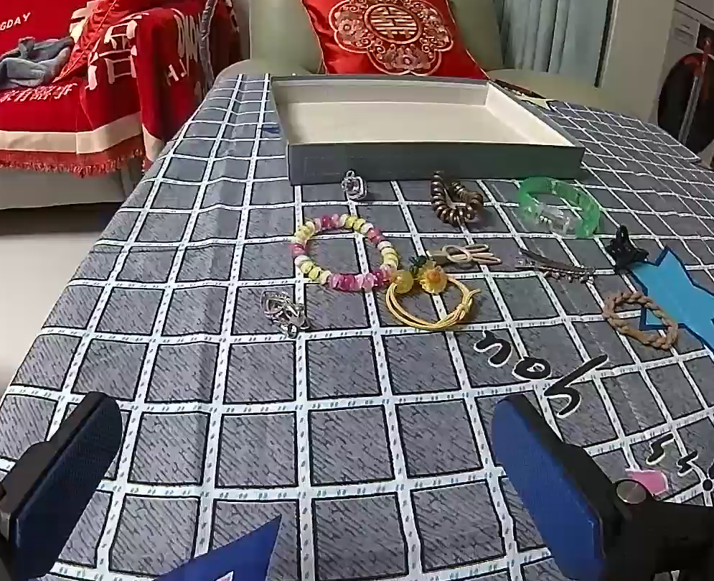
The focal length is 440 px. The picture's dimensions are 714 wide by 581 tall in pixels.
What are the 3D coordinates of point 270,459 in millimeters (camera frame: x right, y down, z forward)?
(-35, 72, 174)

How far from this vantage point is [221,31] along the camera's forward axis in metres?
1.264

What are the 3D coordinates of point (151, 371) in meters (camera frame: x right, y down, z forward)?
(-0.102, 0.042, 0.202)

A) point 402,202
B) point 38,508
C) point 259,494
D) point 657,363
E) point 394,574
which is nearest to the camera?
point 38,508

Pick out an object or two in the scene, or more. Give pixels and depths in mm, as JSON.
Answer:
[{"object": "red throw", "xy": [27, 22], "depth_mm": 1071}, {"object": "grey checked cloth", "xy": [372, 424], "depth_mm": 191}]

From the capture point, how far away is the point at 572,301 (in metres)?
0.265

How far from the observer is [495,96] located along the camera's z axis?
524 millimetres

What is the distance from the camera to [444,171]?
0.363 metres

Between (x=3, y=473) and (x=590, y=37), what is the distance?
4.779 feet

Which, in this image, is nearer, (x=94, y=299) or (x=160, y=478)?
(x=160, y=478)

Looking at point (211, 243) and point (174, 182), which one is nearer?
point (211, 243)

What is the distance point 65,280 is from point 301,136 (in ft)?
3.135

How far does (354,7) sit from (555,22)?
0.628 m

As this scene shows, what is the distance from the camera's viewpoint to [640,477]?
0.557ft

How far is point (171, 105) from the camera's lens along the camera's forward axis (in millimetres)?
867

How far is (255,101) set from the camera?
0.501 metres

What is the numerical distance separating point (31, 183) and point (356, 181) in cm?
109.3

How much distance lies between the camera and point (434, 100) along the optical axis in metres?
0.529
